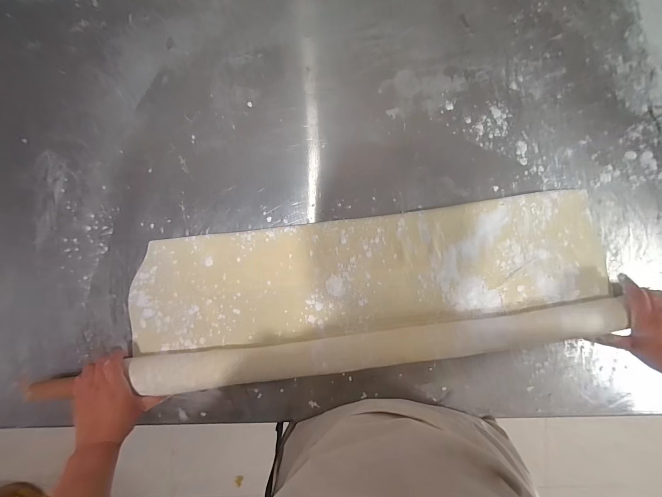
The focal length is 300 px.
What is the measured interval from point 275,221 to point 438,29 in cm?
41.6

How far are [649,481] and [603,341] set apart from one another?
1398 mm

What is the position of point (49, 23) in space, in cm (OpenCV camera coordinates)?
(-46.7, -37.4, 50.1)

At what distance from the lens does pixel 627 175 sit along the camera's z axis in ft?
1.651

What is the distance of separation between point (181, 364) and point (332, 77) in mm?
514

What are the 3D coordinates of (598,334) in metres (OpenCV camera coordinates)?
(0.408, 0.131, 0.460)

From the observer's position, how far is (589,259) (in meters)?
0.494

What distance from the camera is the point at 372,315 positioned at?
49.1cm

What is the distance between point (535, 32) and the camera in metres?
0.506

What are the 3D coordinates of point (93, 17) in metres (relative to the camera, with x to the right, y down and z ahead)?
(-0.397, -0.385, 0.504)

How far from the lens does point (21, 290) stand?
0.503m

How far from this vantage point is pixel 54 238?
49.4cm

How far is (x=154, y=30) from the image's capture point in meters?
0.502

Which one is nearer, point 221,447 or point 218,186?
point 218,186

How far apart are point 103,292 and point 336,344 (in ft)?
1.273

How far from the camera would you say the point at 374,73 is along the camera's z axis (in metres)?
0.501

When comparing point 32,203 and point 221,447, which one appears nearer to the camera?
point 32,203

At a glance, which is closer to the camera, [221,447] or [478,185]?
[478,185]

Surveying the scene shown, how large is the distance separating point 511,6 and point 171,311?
29.91 inches

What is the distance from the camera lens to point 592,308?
44.9 centimetres

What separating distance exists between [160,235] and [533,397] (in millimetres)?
664
